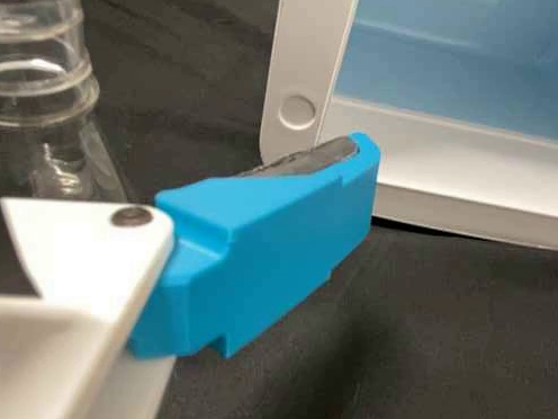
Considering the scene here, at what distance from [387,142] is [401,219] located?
0.049 m

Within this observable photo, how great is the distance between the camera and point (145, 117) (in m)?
0.320

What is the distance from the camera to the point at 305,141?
25.4 centimetres

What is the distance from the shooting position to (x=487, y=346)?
22.5 cm

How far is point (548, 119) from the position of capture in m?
0.347

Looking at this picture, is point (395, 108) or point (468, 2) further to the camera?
point (468, 2)

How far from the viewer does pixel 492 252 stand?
0.896ft

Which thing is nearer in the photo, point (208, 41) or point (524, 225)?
point (524, 225)

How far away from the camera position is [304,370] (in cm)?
20.2

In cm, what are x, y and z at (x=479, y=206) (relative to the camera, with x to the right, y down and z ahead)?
(11.3, -0.2, 27.2)

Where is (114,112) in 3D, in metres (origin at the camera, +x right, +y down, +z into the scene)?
(-0.104, -0.061, 0.319)

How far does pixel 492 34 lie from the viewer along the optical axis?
0.406 meters

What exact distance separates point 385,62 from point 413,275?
19.5 cm

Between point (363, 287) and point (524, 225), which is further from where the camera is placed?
point (524, 225)

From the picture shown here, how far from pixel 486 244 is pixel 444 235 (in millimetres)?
24

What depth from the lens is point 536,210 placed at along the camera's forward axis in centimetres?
27.0

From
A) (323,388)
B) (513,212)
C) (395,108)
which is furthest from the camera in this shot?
(395,108)

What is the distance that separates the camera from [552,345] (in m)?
0.231

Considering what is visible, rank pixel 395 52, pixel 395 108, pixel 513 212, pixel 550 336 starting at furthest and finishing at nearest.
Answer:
pixel 395 52 → pixel 395 108 → pixel 513 212 → pixel 550 336

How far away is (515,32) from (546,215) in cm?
20.5

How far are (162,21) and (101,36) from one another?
5.8cm

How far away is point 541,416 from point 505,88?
0.847 ft

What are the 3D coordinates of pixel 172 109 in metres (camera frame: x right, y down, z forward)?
(-0.070, -0.066, 0.332)
